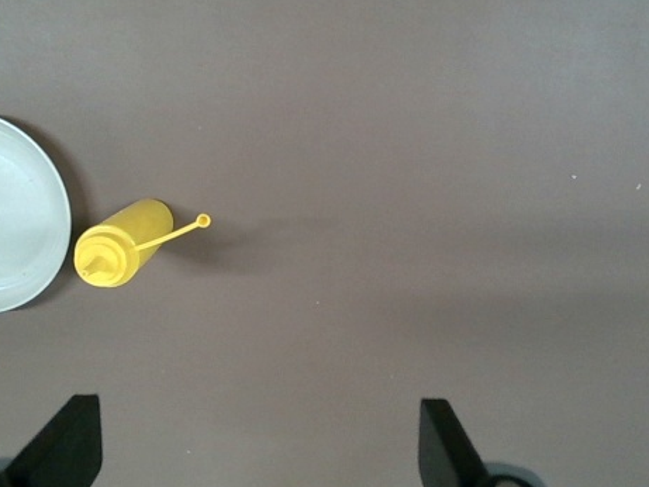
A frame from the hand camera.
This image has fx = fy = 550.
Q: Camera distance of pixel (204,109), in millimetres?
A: That's 505 mm.
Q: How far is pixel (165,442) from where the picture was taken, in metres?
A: The camera is 0.587 m from pixel (165,442).
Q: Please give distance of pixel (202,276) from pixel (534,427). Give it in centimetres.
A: Around 38.6 cm.
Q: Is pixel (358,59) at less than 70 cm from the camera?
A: Yes.
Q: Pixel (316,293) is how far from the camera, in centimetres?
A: Its depth is about 55.2 cm.
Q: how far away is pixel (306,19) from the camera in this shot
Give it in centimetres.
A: It's 49.0 cm away.
